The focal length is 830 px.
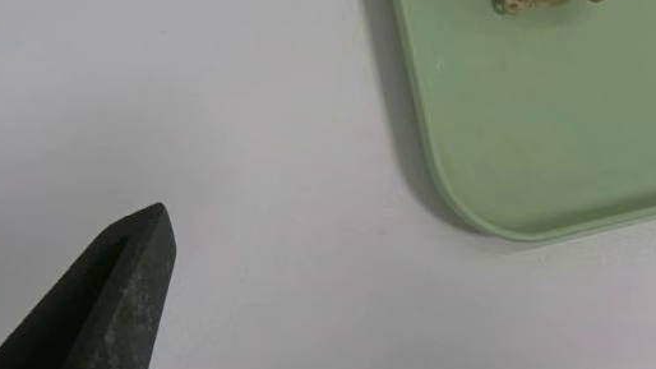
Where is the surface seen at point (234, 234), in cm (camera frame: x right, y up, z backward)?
(-2.8, -1.6, -26.0)

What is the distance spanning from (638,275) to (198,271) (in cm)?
15.5

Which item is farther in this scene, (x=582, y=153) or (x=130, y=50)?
(x=582, y=153)

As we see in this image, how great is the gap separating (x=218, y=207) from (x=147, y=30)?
0.190 ft

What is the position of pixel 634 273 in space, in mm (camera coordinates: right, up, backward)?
(111, -32, -287)

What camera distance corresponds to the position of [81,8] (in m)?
0.26

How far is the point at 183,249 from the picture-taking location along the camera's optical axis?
25.7 centimetres

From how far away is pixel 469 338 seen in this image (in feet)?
0.89

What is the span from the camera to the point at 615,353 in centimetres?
28.1

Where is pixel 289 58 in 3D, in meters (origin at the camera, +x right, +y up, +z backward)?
(-0.011, 0.040, -0.271)

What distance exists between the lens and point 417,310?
0.882ft

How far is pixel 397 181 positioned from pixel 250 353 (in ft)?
0.24

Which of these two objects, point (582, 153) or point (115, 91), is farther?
point (582, 153)

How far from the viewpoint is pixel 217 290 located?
0.844ft

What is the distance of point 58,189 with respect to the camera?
0.25 m

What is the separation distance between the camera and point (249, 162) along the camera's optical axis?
264mm

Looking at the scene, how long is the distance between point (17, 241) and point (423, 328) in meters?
0.13

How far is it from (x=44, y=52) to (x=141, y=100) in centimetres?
3.0

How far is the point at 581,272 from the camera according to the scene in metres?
0.28

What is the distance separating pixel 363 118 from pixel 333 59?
0.069 feet
